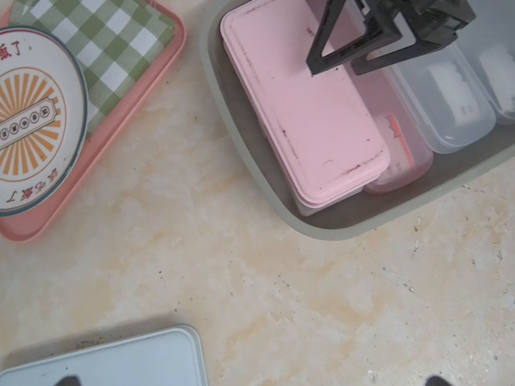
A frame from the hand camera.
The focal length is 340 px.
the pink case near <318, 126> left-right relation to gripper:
right
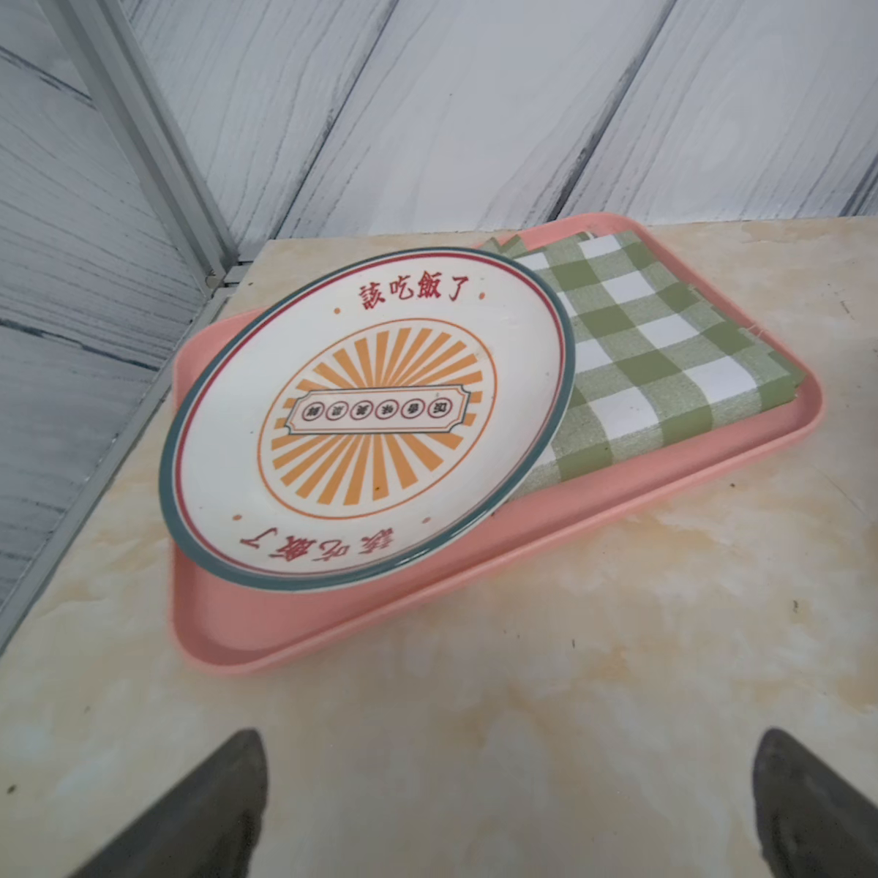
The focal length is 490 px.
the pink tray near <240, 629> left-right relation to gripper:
left
